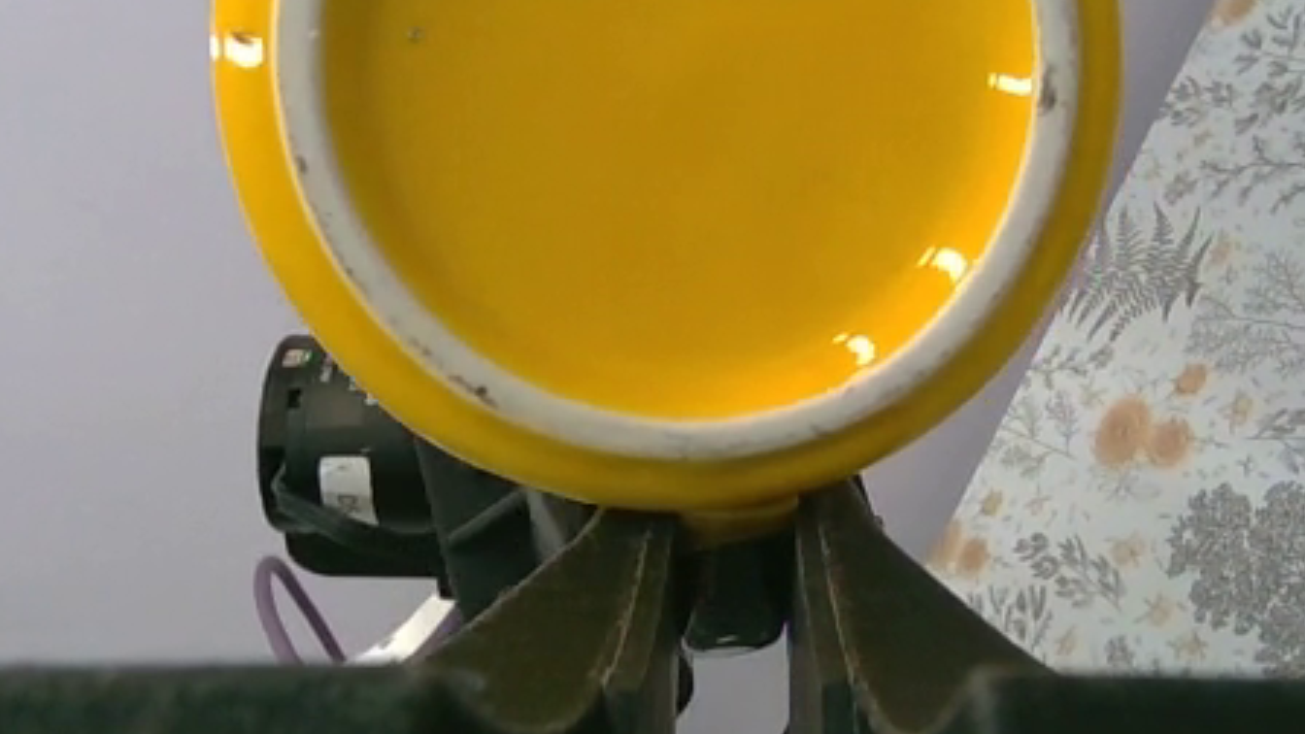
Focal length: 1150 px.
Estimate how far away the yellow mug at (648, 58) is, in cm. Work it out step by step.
Real size ≈ 7.8 cm
Endpoints: (214, 58), (1117, 58)
Size in the image = 1117 - 214 = 903 px
Depth = focal length * real size / size in the image = 1150 * 7.8 / 903 = 9.9 cm
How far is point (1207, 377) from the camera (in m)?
0.642
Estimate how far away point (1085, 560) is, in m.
0.669
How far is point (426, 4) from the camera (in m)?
0.095
